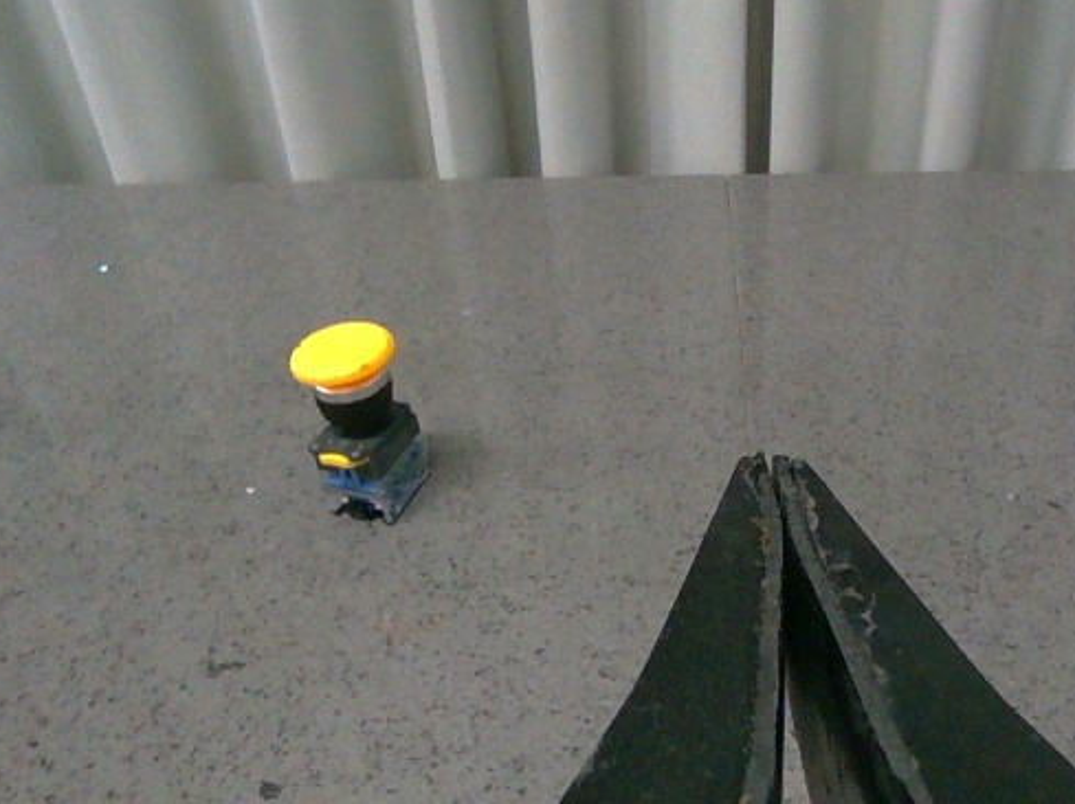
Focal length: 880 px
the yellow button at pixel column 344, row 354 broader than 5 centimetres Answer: no
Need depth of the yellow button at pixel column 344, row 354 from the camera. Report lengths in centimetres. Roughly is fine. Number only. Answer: 33
